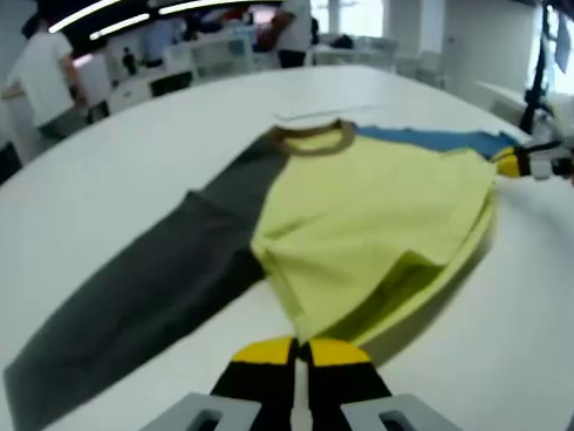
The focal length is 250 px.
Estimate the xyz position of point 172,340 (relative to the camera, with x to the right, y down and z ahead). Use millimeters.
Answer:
(-79, 83, 141)

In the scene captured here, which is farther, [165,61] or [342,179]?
[165,61]

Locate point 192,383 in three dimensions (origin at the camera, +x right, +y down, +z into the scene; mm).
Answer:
(-60, 102, 120)

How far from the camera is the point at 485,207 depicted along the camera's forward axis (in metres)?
0.190

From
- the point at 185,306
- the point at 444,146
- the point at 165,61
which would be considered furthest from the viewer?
the point at 165,61

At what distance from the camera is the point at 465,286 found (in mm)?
157

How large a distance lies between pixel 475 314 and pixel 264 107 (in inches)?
20.01

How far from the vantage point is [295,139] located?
1.089ft

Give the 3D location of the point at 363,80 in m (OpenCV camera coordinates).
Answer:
(0.256, -0.471, 0.740)

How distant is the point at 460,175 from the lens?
0.235 m

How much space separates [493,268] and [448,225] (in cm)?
6.8

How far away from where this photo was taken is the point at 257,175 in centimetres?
27.0

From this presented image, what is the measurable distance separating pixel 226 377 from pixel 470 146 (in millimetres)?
471

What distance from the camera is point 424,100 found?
589mm

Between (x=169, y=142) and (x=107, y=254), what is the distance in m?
0.259

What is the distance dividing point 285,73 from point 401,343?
3.121ft

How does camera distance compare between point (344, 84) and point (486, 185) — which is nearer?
point (486, 185)

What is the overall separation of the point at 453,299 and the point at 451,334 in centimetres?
3.1

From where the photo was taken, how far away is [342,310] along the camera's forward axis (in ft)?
0.435

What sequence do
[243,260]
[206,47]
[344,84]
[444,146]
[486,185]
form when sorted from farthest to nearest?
[206,47] → [344,84] → [444,146] → [486,185] → [243,260]

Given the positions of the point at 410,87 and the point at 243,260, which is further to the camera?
the point at 410,87

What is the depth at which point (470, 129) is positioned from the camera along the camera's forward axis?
43.2 cm

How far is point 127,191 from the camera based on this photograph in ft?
0.941
